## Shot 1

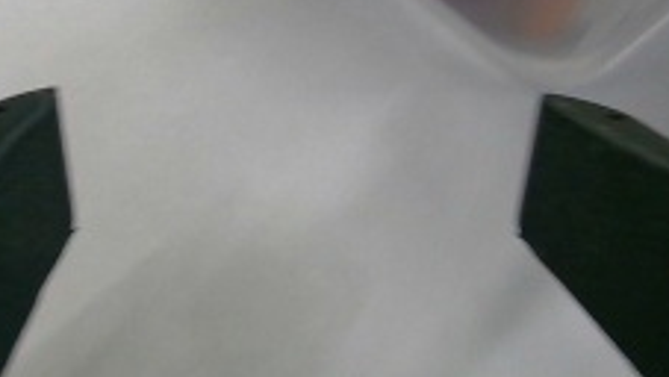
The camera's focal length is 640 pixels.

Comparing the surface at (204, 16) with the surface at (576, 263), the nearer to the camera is the surface at (576, 263).
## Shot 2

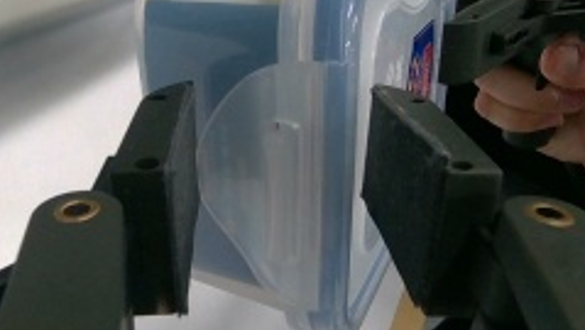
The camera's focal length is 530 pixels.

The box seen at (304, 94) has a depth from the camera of 4.5 in.
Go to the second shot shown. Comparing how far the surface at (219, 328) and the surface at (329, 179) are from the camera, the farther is the surface at (219, 328).
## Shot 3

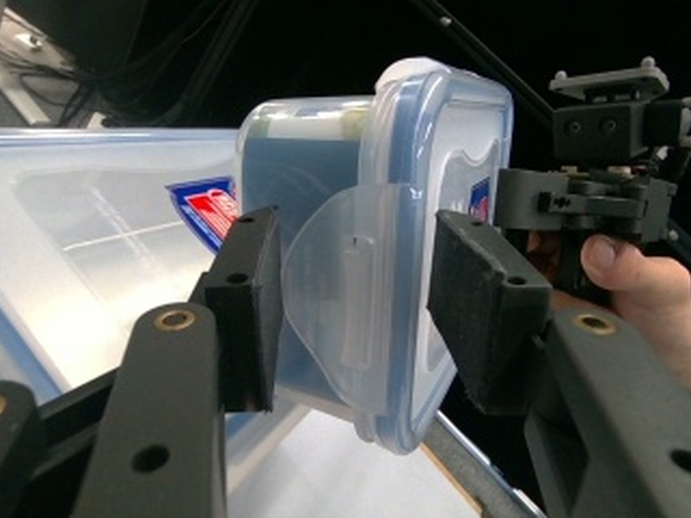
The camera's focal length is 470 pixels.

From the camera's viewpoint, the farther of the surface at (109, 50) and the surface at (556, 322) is the surface at (109, 50).
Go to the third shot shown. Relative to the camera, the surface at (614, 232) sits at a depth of 8.3 in.
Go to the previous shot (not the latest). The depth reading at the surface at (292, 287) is 5.6 in.
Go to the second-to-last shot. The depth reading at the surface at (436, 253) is 3.3 in.
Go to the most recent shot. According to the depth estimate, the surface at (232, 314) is 3.2 in from the camera.
